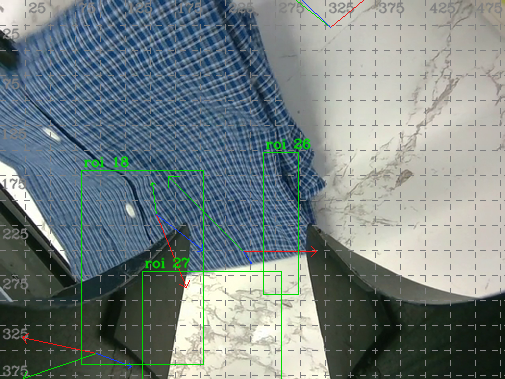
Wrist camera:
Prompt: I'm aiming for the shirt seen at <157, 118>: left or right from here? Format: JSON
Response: {"result": "left"}

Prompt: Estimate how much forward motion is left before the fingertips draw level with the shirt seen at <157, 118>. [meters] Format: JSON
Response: {"result_m": 0.105}

